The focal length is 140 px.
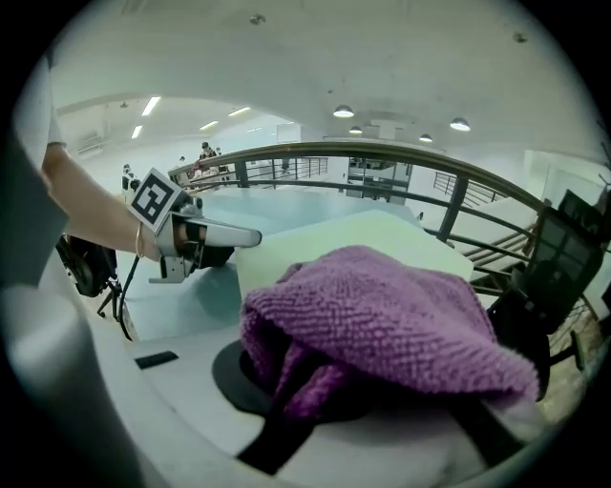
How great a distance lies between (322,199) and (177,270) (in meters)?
0.594

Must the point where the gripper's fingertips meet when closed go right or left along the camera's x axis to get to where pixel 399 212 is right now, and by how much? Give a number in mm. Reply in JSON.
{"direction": "right", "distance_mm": 386}

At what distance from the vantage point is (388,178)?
19.918 feet

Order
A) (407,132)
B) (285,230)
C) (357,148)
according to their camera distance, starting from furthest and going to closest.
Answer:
(407,132), (357,148), (285,230)

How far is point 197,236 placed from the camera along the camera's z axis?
17.3 centimetres

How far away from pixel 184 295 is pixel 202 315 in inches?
2.49

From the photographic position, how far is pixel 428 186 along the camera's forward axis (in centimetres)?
466.9

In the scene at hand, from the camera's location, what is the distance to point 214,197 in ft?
2.468

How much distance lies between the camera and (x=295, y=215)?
0.484 m

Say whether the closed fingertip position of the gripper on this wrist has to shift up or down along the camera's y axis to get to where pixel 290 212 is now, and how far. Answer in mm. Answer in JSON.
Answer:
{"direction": "up", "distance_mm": 160}

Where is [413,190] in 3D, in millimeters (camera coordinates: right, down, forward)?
(4719, -2257, 5301)

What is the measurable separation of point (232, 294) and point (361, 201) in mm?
620

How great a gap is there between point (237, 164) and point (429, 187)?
6806 mm

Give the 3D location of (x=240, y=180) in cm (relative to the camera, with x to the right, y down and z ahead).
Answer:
(-52.5, -47.8, 102.6)

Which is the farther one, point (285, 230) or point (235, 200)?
point (235, 200)

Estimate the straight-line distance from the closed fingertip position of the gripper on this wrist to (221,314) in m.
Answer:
0.144

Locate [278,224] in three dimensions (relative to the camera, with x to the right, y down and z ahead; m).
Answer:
(-0.086, -0.051, 0.429)

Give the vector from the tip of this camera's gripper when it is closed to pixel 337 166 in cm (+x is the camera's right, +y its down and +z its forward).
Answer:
(134.6, -333.3, 569.9)

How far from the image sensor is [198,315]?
0.551 feet

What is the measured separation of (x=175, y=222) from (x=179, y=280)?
0.089 m

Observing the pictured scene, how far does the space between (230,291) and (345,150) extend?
2.505ft

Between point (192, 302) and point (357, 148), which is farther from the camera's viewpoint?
point (357, 148)

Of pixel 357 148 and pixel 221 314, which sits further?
pixel 357 148

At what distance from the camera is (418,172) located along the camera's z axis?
5.024m

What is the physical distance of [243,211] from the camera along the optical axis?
53.6 centimetres

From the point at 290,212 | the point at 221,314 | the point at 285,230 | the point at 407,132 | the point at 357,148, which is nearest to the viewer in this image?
the point at 221,314

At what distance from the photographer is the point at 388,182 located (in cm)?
595.1
